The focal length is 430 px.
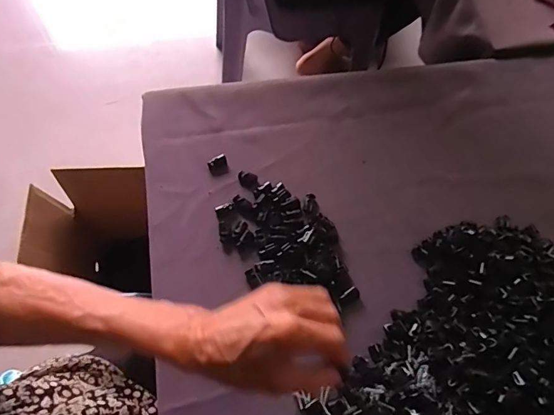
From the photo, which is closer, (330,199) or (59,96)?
(330,199)

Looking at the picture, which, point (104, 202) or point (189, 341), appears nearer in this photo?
point (189, 341)

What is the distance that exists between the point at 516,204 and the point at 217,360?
363mm

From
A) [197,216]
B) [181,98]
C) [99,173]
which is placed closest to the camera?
[197,216]

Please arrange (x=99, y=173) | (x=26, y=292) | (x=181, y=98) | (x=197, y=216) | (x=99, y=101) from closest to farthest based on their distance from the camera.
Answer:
(x=26, y=292), (x=197, y=216), (x=181, y=98), (x=99, y=173), (x=99, y=101)

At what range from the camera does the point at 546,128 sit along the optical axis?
20.52 inches

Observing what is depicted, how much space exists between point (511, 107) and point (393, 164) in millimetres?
178

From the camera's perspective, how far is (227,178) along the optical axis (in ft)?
1.545

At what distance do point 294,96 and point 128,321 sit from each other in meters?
0.327

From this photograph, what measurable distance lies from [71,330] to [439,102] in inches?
18.03

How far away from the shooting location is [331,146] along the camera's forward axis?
0.496 m

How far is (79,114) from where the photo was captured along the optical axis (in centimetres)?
115.2

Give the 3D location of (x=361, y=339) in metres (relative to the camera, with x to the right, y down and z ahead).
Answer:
(0.079, 0.124, 0.409)

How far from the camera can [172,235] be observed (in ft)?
1.452

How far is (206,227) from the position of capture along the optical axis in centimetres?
44.7

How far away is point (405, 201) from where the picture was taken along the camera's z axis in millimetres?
471

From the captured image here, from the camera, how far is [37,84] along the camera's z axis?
3.771 ft

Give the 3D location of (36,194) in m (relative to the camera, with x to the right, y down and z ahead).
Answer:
(-0.384, -0.020, 0.688)

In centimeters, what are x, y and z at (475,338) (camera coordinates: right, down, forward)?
(17.6, 11.7, 38.8)

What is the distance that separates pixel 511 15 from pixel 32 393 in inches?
27.07

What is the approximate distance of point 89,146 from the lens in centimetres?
117.0

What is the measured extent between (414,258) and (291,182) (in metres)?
0.150

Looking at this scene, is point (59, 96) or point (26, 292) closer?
point (26, 292)
